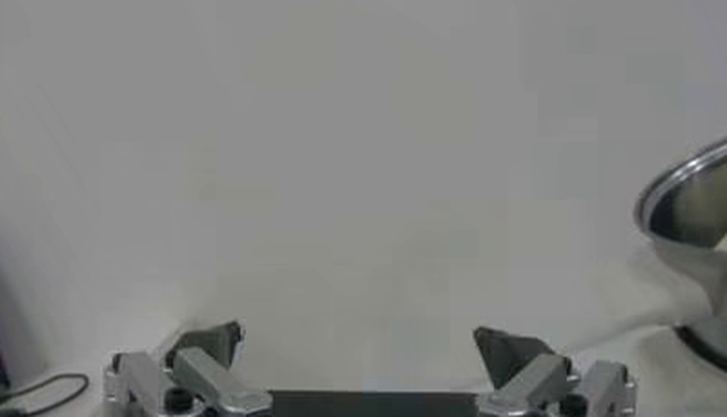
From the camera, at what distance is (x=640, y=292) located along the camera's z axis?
35.0cm

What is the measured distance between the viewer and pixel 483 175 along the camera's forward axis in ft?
2.245

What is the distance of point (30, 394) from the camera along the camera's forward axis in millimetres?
680

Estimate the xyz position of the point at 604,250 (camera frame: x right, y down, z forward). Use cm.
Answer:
(26.8, 4.6, 68.3)

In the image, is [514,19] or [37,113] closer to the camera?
[514,19]

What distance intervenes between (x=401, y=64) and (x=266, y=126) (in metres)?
0.173

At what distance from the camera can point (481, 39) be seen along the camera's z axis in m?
0.655

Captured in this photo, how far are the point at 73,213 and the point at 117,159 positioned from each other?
9.7 cm

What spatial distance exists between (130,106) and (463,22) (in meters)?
0.410

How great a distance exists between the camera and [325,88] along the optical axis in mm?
688

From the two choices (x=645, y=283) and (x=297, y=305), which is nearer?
(x=645, y=283)

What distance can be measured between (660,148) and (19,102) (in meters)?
0.766

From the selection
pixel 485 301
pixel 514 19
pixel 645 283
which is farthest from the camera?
pixel 485 301

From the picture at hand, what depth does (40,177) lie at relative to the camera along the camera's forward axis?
0.752m

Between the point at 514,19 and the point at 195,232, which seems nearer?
the point at 514,19

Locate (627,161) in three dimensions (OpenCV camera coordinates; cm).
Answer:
(28.6, -5.2, 66.1)

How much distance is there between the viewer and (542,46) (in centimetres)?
64.9

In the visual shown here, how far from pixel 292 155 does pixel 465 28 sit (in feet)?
0.798

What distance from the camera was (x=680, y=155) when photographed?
0.651m

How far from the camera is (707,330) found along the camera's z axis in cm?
34.1

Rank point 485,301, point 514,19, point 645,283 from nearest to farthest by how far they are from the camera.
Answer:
point 645,283 → point 514,19 → point 485,301

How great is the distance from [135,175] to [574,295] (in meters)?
0.545

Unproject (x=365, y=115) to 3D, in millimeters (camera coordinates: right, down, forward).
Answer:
(1, -107, 688)
